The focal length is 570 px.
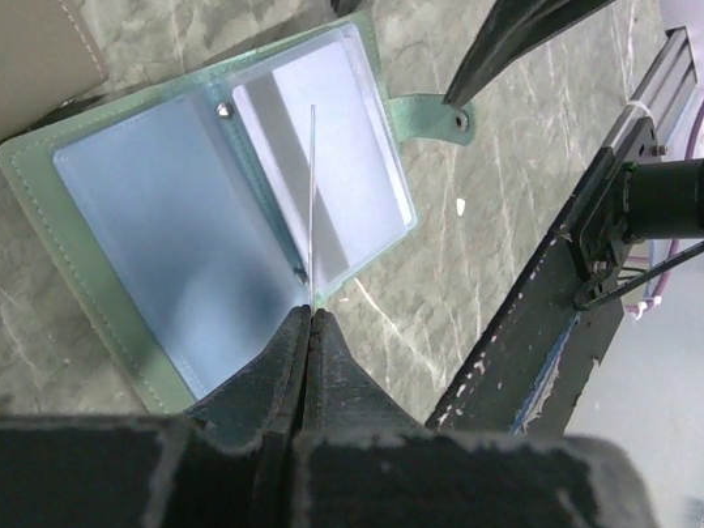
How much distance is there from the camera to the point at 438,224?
305 millimetres

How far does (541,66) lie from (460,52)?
3.87 inches

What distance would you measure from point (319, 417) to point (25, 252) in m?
0.126

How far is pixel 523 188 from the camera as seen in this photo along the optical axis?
37.1 centimetres

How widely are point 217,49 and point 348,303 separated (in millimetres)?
120

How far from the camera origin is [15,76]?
144 millimetres

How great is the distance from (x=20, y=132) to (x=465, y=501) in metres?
0.170

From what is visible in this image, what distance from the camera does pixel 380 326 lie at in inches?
10.76

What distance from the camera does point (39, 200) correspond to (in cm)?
15.4

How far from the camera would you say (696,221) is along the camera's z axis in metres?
0.423

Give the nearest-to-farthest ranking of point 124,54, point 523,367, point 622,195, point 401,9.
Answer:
point 124,54, point 401,9, point 523,367, point 622,195

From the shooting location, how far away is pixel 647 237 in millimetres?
462

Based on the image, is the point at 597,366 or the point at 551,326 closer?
the point at 551,326

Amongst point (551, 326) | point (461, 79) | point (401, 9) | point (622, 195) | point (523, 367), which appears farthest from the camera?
point (622, 195)

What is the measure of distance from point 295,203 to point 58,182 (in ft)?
0.289

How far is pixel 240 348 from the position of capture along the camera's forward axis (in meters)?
0.200

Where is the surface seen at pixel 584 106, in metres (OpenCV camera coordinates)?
(0.181, -0.123, 0.440)

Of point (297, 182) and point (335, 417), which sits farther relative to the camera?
point (297, 182)

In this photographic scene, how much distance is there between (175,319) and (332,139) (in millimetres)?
99

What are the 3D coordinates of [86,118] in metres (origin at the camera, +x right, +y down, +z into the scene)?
(-0.080, -0.044, 0.166)

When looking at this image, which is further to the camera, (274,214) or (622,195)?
(622,195)

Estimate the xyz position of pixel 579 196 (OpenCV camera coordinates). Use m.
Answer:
(0.173, -0.051, 0.431)

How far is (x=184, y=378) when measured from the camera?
18.3 cm
